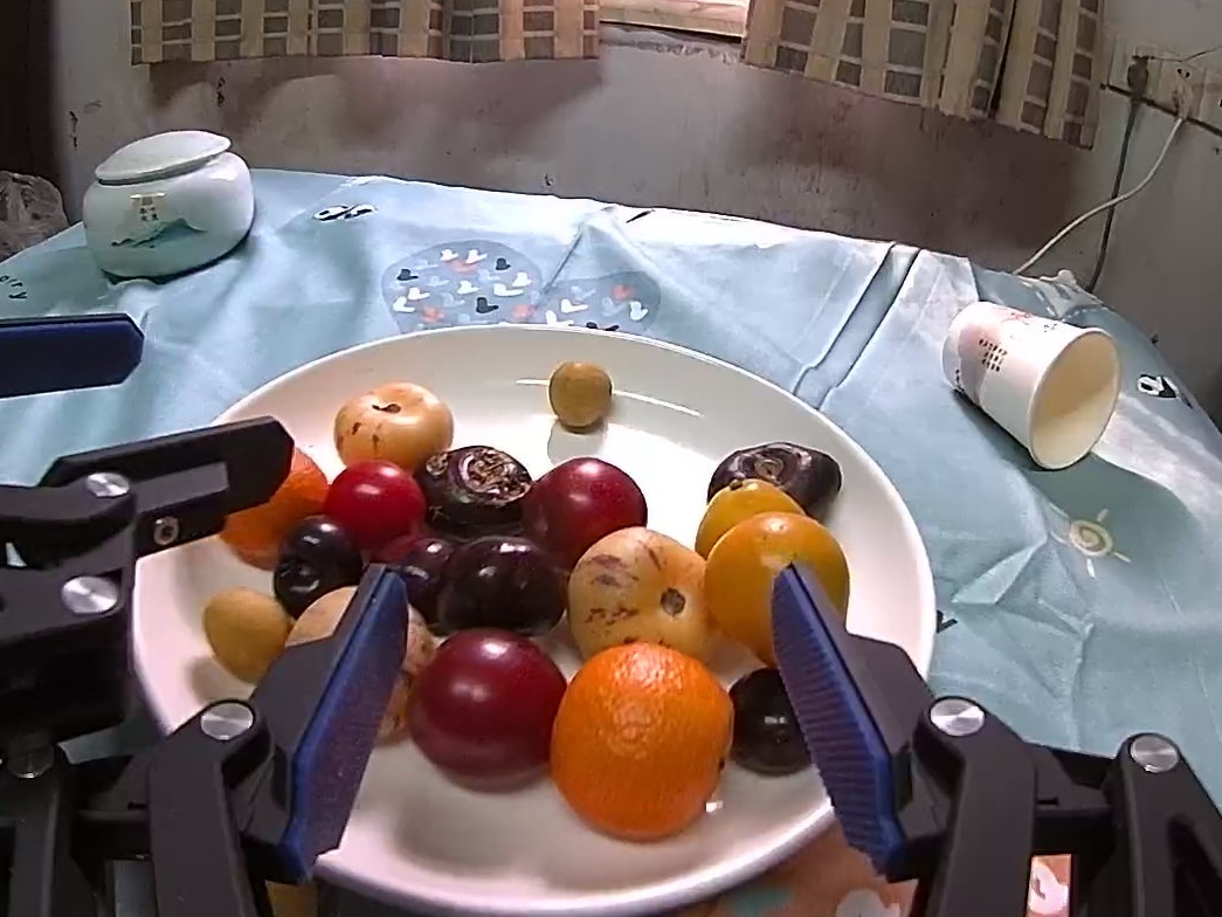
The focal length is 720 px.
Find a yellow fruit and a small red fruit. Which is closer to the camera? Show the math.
Yellow fruit: pixel (743, 567), depth ~ 17.6 cm
Small red fruit: pixel (379, 504), depth ~ 21.7 cm
Comparison: 17.6 < 21.7
Answer: yellow fruit
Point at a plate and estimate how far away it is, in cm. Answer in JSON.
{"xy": [425, 841], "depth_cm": 14.6}
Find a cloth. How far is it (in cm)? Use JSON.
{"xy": [1119, 593], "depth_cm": 22.1}
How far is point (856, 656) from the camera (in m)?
0.091
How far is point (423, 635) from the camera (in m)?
0.177
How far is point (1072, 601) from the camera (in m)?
0.221
